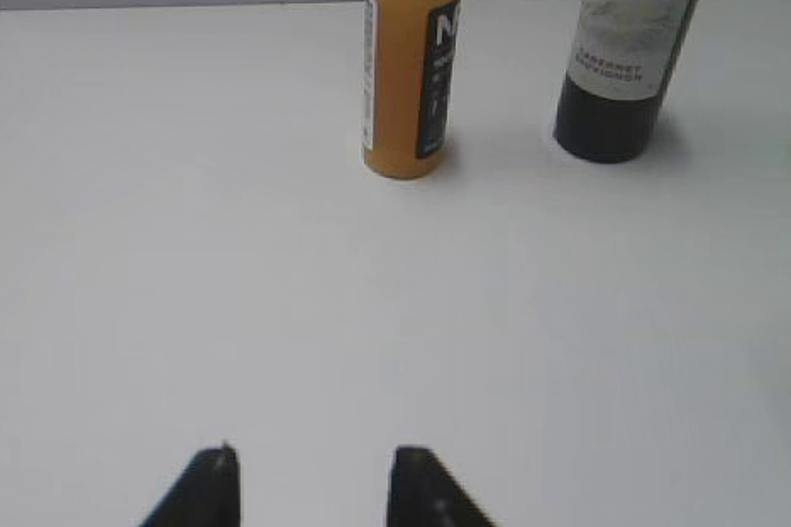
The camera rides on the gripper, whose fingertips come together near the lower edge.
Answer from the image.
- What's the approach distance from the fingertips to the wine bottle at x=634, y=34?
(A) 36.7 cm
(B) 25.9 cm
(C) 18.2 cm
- (A) 36.7 cm
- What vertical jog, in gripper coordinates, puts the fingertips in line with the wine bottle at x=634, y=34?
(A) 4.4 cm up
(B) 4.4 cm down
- (A) 4.4 cm up
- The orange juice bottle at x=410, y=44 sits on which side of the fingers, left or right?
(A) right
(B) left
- (A) right
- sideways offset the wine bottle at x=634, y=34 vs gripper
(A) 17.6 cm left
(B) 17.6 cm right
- (B) 17.6 cm right
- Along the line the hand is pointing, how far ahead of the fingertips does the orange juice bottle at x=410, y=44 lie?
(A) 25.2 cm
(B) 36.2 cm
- (B) 36.2 cm
